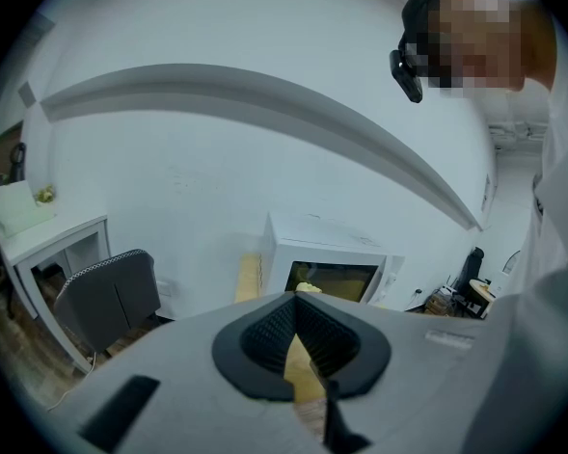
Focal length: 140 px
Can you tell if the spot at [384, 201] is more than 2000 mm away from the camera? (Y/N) N
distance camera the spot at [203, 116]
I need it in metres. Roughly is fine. 0.52 m.
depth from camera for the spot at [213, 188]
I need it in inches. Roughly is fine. About 25 in from the camera.
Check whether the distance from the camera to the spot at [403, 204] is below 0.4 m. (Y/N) N
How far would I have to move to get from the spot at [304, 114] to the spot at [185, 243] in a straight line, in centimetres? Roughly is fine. 88 cm or so.
